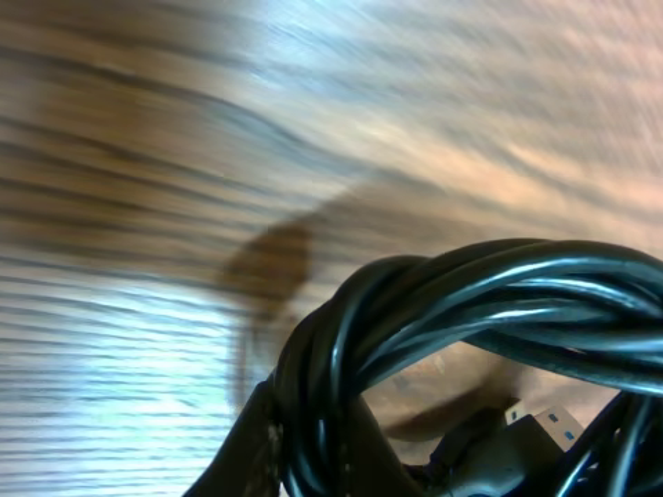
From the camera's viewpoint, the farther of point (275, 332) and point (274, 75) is point (275, 332).
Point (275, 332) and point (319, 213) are 1.3 inches apart.
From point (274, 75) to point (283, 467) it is 3.1 inches.
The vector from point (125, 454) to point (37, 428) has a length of 0.9 inches.
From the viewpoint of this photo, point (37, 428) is 4.2 inches away.
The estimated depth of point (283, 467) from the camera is 3.5 inches.
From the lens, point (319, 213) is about 4.2 inches away.
